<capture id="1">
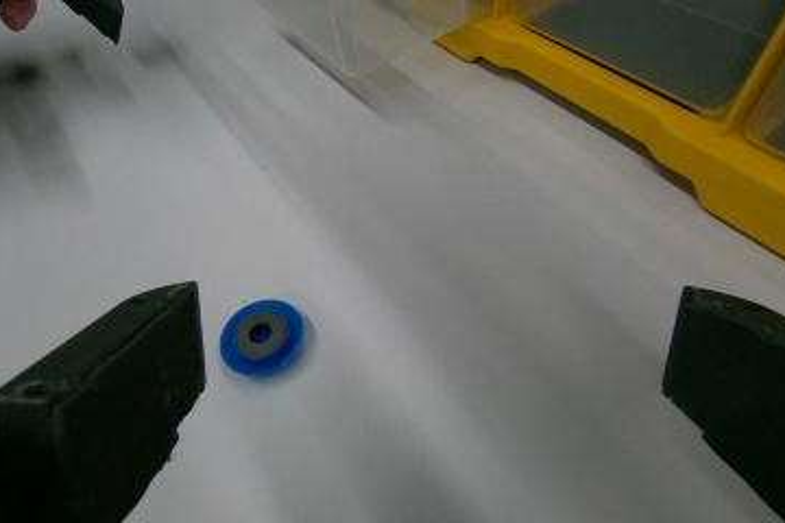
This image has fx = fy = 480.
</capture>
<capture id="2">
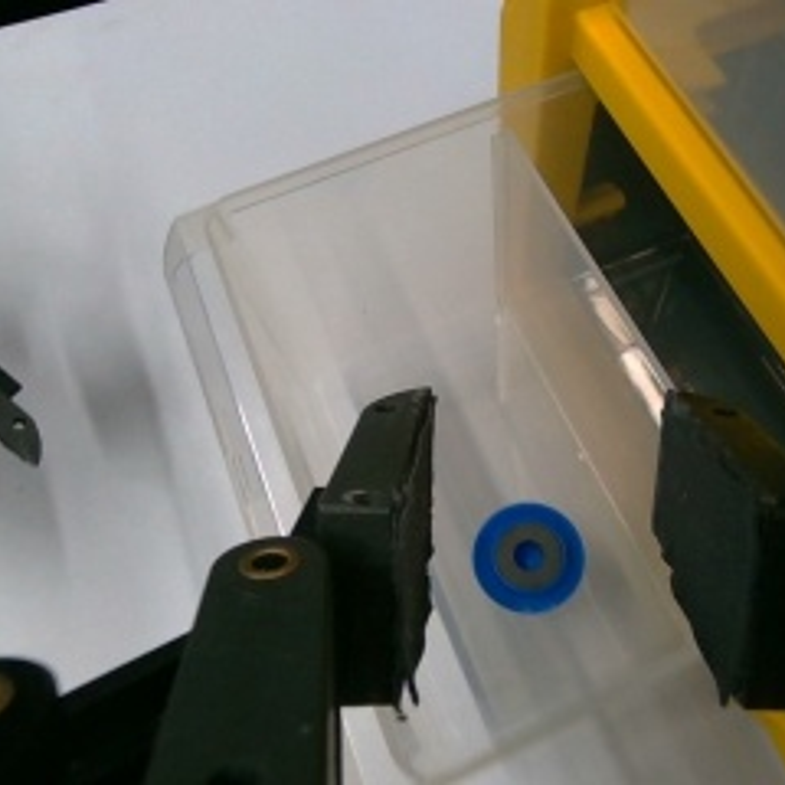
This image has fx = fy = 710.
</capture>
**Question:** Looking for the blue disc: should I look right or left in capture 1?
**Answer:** left

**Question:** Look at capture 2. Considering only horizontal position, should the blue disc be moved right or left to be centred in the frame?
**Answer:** left

